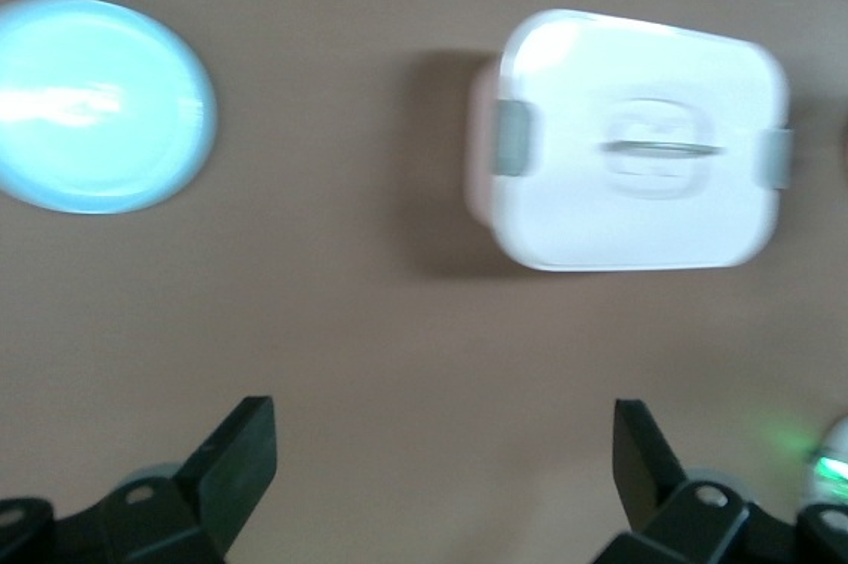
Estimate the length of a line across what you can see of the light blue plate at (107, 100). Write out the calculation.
True span ≈ 18.3 cm
Edge pixels: (107, 3), (107, 212)
Span in the image = 212 − 3 = 209 px
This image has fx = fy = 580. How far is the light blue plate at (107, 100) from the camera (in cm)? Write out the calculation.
Depth = focal length × true span ÷ span in the image = 580 × 18.3 ÷ 209 = 50.8 cm
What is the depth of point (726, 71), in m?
0.589
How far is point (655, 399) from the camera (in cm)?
80.1
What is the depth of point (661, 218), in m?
0.577
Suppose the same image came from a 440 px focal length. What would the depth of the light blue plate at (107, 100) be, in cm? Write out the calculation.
Depth = focal length × true span ÷ span in the image = 440 × 18.3 ÷ 209 = 38.5 cm
